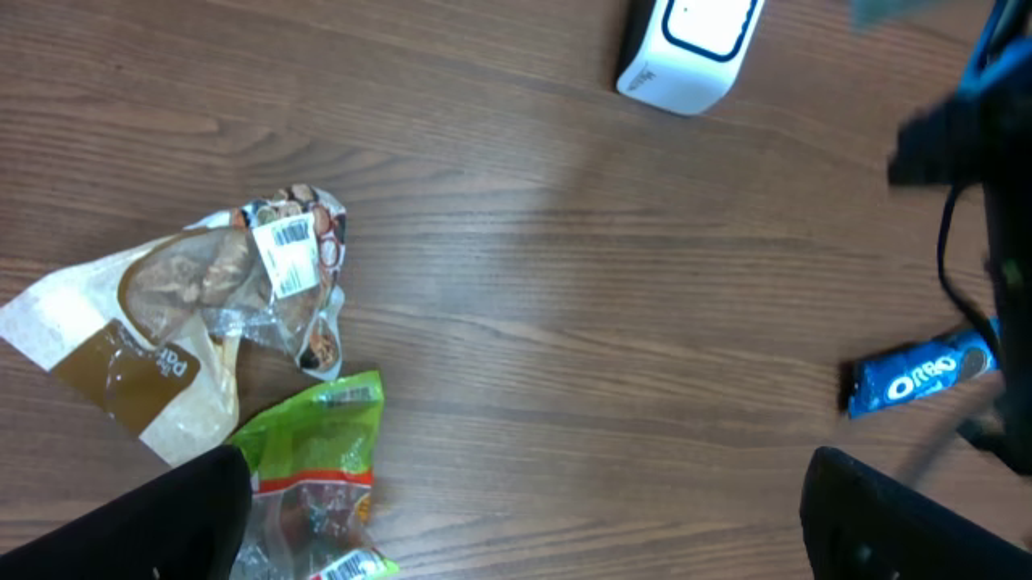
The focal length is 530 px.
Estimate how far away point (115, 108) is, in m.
0.37
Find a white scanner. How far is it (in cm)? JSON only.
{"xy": [689, 34], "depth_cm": 41.7}
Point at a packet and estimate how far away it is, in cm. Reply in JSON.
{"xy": [131, 323], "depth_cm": 33.6}
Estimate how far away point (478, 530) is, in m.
0.43
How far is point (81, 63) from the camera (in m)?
0.37
